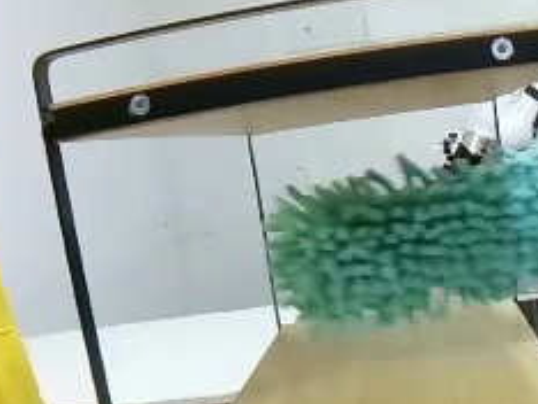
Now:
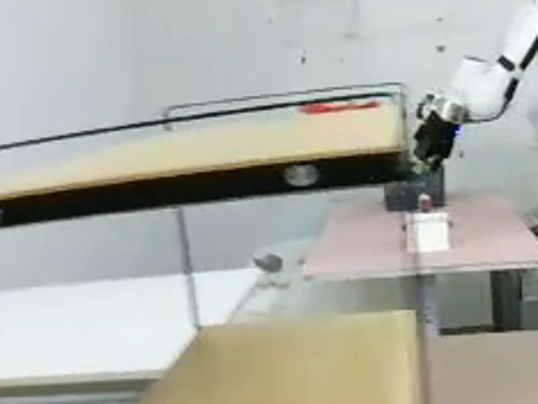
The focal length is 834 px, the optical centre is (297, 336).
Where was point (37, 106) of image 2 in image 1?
hidden
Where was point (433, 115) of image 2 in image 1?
[461, 149]
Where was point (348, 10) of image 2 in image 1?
hidden
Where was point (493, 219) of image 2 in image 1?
hidden
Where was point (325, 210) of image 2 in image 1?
hidden
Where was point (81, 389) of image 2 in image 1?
out of view
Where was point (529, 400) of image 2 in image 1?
out of view
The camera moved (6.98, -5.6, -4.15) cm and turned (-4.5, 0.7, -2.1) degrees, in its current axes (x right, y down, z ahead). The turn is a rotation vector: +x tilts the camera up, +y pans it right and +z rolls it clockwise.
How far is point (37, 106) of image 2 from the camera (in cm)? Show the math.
Same point in image 1: hidden, so can't triangulate
Depth by eye ≈ 246.5 cm
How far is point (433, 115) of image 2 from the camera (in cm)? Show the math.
Same point in image 1: (461, 149)
Lens distortion: too large to triangulate
Depth by eye ≈ 216.5 cm
